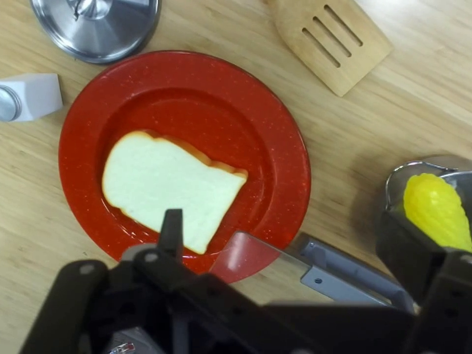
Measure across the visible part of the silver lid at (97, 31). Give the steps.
Actual size: about 10.4 cm
Endpoints: (45, 31), (152, 31)
Size in the image = 152 - 45 = 107 px
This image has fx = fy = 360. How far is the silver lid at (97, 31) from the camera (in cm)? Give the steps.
Depth = focal length * actual size / size in the image = 360 * 10.4 / 107 = 35.0 cm
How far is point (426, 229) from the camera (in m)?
0.275
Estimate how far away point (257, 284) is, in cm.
44.4
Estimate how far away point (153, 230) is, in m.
0.406
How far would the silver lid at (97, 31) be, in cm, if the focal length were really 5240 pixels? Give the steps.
Depth = focal length * actual size / size in the image = 5240 * 10.4 / 107 = 509.3 cm
